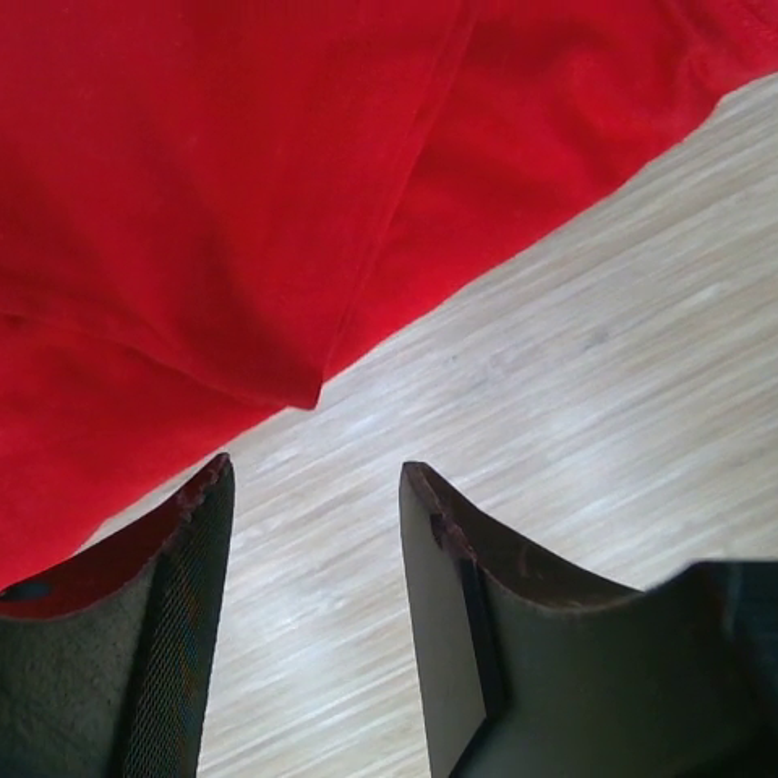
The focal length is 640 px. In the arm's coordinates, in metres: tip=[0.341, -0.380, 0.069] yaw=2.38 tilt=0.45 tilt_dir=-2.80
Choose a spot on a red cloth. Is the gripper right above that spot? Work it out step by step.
Red cloth: pixel (115, 222)
Where the gripper would land: (286, 377)
Error right in the image ≈ -0.042 m
Error up in the image ≈ 0.051 m
Image right, in the arm's axes = (cos(yaw), sin(yaw)) = (cos(2.38), sin(2.38)) = (-0.724, 0.690)
Image up, in the arm's axes = (-sin(yaw), cos(yaw)) = (-0.690, -0.724)
Move = error right * image right + error up * image up = -0.042 * (-0.724, 0.690) + 0.051 * (-0.690, -0.724) = (-0.005, -0.066) m
New position = tip + move = (0.341, -0.380) + (-0.005, -0.066) = (0.336, -0.446) m
Distance to move = sqrt((-0.005)^2 + (-0.066)^2) = 0.066 m
Lined up (within 0.02 m)? 0.066 >= 0.02, so no
